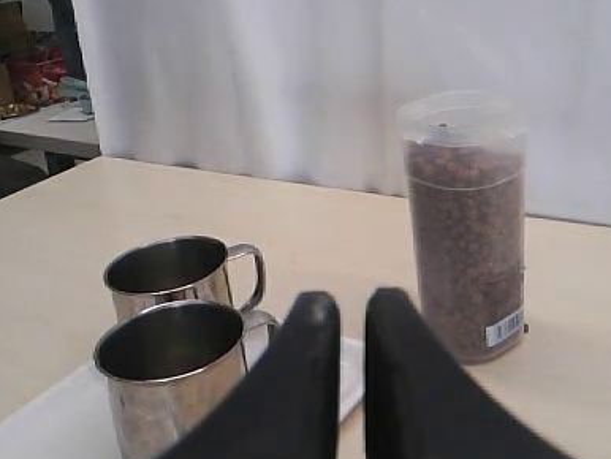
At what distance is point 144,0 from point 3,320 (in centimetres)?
41.1

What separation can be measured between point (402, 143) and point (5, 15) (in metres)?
2.322

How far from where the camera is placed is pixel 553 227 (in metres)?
0.705

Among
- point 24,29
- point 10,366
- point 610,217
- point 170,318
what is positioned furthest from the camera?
point 24,29

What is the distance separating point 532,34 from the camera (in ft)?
2.161

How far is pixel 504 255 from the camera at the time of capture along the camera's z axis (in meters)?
0.493

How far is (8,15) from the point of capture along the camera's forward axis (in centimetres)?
247.7

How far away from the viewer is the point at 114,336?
439 millimetres

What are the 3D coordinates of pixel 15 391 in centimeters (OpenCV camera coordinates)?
(-20.0, 11.1, 55.7)

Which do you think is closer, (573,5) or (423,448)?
(423,448)

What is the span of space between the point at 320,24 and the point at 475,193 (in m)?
0.365

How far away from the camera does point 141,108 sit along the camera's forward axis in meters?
0.966

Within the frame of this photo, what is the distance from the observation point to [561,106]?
0.674 m

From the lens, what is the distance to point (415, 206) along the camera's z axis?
493mm

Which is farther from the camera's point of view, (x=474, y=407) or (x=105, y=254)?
(x=105, y=254)

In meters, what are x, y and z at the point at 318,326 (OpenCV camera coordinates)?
(0.002, 0.013, 0.102)

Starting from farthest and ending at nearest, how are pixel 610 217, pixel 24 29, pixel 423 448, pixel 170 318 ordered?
pixel 24 29 → pixel 610 217 → pixel 170 318 → pixel 423 448

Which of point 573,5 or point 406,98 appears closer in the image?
point 573,5

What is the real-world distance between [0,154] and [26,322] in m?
0.684

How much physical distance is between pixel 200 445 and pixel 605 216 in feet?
2.239

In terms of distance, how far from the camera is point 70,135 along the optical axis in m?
1.185

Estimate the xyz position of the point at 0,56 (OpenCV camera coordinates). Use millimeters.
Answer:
(-973, -556, 2502)
